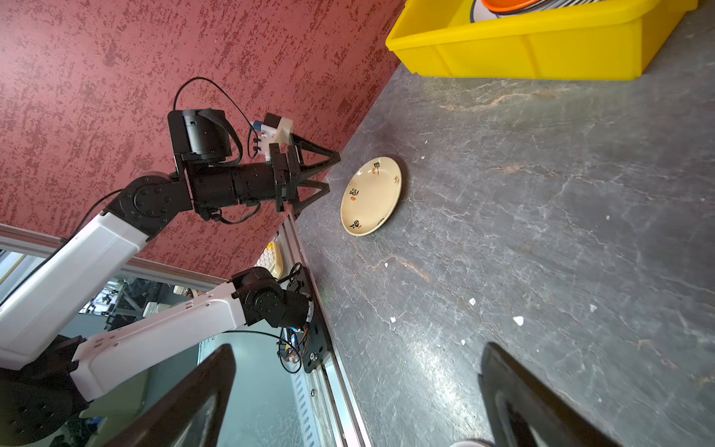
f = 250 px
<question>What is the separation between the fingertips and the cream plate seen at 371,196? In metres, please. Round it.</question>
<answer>0.41m</answer>
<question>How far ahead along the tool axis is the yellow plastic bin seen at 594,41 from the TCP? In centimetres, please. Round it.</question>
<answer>22cm</answer>
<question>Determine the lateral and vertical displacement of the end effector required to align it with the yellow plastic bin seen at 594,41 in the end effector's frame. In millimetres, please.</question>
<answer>234mm to the right; 121mm up</answer>
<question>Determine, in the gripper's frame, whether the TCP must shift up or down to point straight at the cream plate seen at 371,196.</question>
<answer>down</answer>
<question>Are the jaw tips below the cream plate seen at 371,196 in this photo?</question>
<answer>yes</answer>
